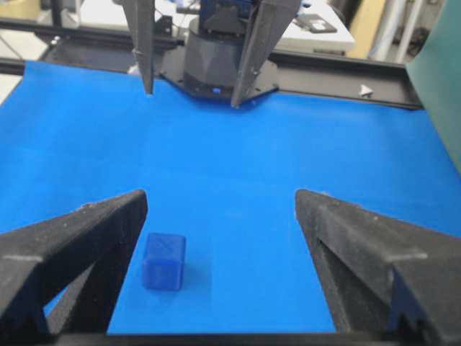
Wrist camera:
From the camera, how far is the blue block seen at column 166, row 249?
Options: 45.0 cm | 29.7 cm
45.0 cm
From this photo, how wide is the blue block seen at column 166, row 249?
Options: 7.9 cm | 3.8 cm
3.8 cm
